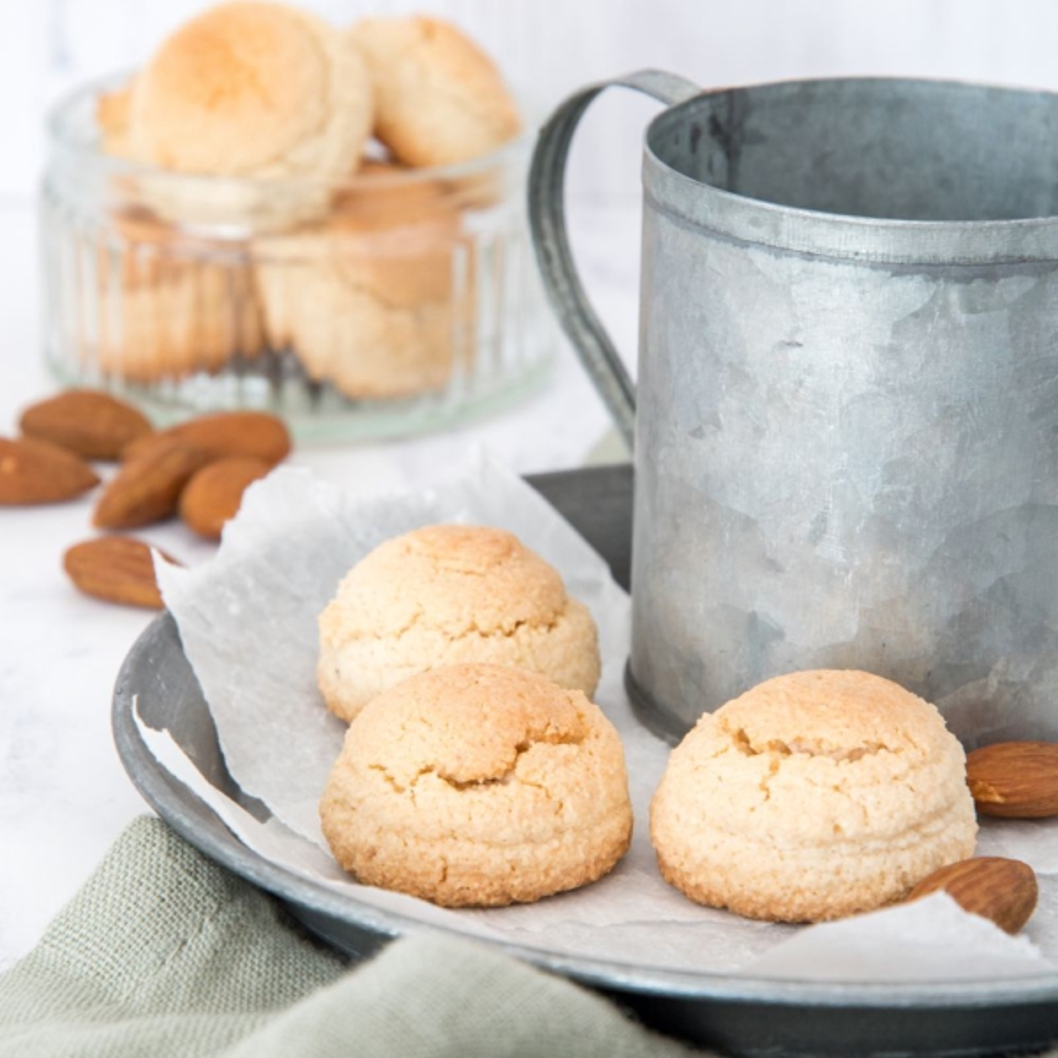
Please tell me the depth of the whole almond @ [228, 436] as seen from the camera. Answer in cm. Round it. about 48 cm
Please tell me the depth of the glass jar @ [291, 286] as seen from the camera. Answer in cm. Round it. about 49 cm
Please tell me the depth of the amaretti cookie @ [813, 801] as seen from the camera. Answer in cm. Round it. about 33 cm
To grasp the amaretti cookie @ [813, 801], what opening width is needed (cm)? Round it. about 4 cm
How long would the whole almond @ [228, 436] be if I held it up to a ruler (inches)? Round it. about 1 in
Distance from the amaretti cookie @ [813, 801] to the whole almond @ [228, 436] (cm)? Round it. about 18 cm
